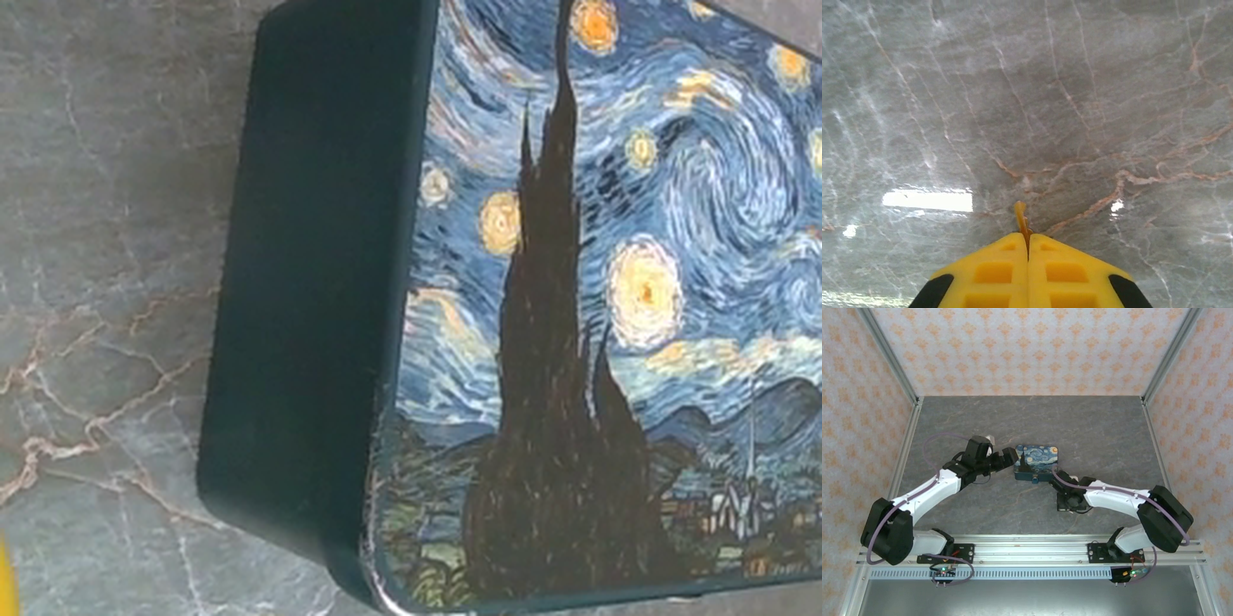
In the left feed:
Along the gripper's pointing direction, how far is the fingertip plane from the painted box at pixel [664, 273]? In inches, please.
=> 4.0 in.
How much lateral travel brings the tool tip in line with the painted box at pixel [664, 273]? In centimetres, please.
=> 3.9 cm right.
